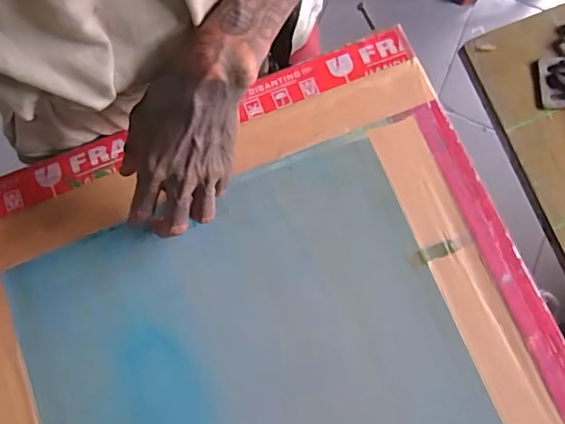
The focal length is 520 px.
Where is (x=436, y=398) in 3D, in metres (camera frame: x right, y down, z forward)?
(0.126, 0.152, 0.441)

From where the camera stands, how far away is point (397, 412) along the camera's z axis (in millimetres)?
443

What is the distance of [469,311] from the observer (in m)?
0.461

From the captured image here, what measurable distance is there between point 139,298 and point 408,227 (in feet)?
0.822

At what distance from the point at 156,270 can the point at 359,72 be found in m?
0.275

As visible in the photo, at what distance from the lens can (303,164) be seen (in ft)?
1.623

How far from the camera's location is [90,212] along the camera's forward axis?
1.607ft

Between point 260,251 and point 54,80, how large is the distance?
0.754ft

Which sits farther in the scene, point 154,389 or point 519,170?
point 519,170

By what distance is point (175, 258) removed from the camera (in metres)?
0.474

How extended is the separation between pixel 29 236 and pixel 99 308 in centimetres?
9.7

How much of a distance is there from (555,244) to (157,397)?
38.6 cm

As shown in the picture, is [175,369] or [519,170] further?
[519,170]

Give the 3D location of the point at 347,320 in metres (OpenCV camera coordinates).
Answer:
(0.056, 0.094, 0.463)

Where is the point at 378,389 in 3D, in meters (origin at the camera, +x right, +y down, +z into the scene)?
(0.079, 0.147, 0.447)

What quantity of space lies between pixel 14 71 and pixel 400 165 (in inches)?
12.96

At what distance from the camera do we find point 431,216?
481 mm

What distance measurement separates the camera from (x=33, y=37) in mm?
317

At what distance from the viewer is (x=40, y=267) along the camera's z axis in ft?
1.562

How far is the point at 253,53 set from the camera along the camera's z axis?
0.378 metres
